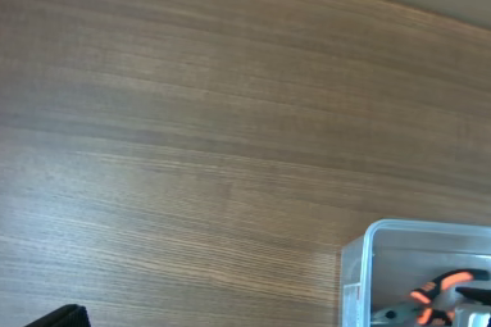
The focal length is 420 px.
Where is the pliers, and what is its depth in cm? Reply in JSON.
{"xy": [414, 309], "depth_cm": 42.5}
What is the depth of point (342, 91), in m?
0.484
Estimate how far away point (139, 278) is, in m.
0.387
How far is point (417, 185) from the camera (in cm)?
47.1
